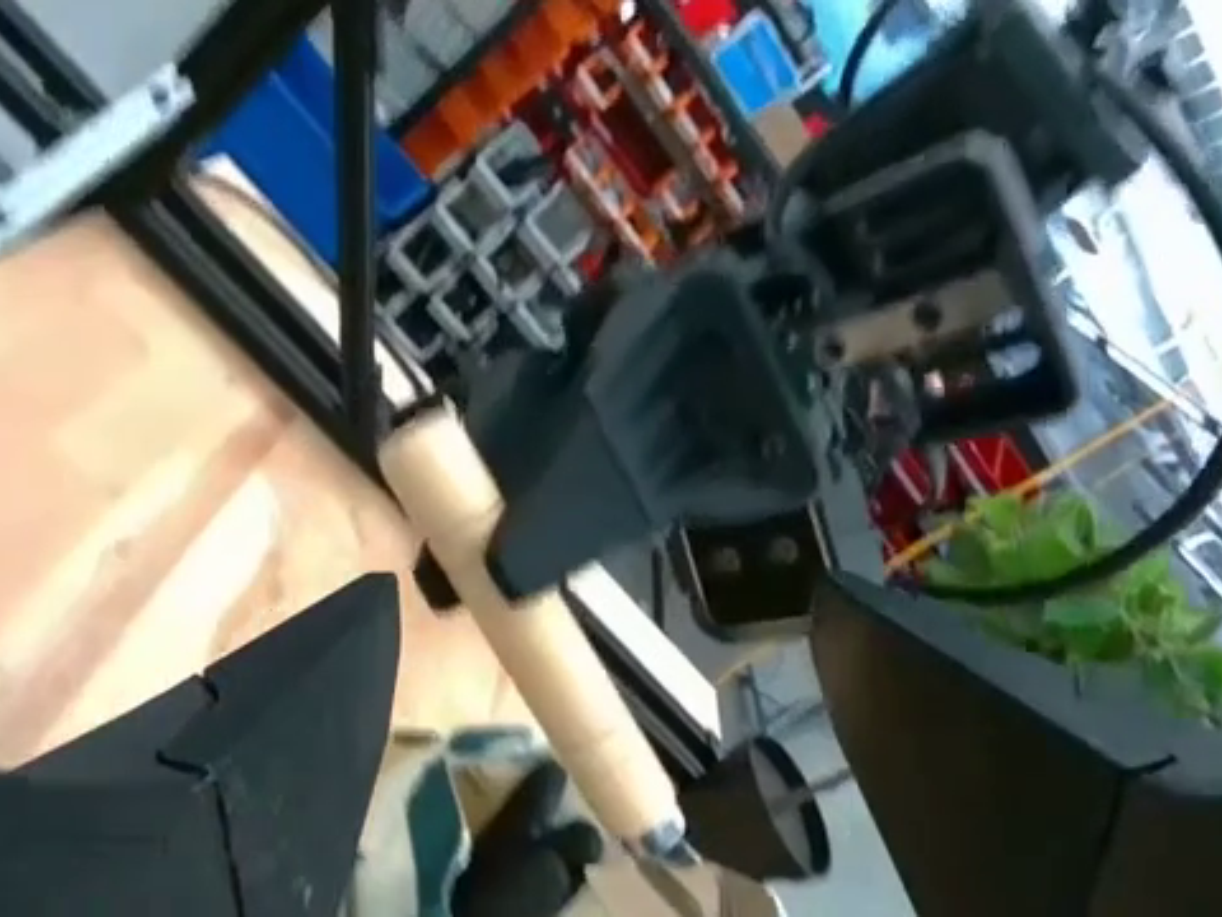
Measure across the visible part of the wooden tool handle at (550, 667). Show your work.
Physical size: about 9.8 cm
Opposite edges: (408, 425), (659, 853)
Size in pixels = sqrt((659 - 408)^2 + (853 - 425)^2) = 496 px
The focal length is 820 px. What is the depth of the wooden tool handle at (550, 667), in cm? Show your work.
Depth = focal length * physical size / size in pixels = 820 * 9.8 / 496 = 16.2 cm
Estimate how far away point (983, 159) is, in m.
0.155
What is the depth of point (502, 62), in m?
2.298
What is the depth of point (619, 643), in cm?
75.2
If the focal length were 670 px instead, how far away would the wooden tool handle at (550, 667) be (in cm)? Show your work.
Depth = focal length * physical size / size in pixels = 670 * 9.8 / 496 = 13.2 cm
